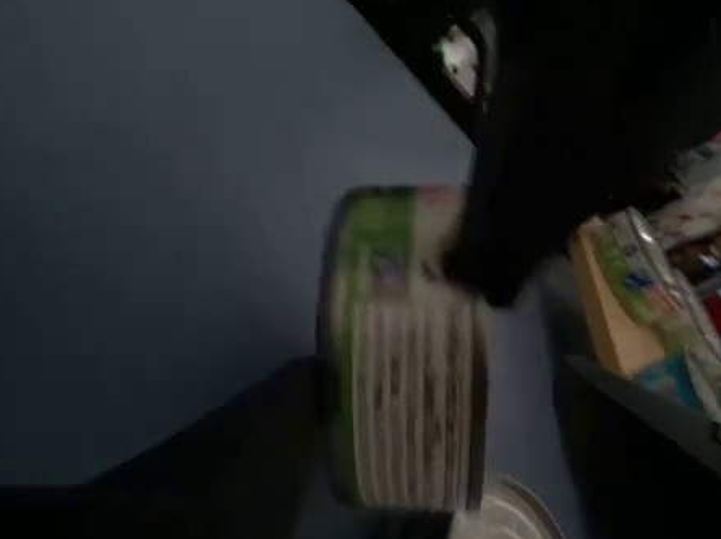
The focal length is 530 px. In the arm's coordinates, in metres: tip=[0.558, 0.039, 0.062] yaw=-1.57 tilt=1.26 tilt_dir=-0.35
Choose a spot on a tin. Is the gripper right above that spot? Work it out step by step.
Tin: at (444, 445)
Where the gripper would land: (250, 463)
Offset right in the picture ≈ 0.003 m
Offset up in the picture ≈ -0.015 m, after correcting for the viewing angle (in raw pixels, the point is above the landing spot)
Picture right, in the arm's axes = (cos(yaw), sin(yaw)) = (cos(-1.57), sin(-1.57)) = (0.001, -1.000)
Picture up, in the arm's axes = (-sin(yaw), cos(yaw)) = (1.000, 0.001)
Move = offset right × picture right + offset up × picture up = 0.003 × (0.001, -1.000) + (-0.015) × (1.000, 0.001) = (-0.015, -0.003) m
Goal = tip + move = (0.558, 0.039) + (-0.015, -0.003) = (0.543, 0.036) m
Distance to move = √((-0.015)² + (-0.003)²) = 0.015 m
Lined up (within 0.02 m)? 0.015 < 0.02, so yes
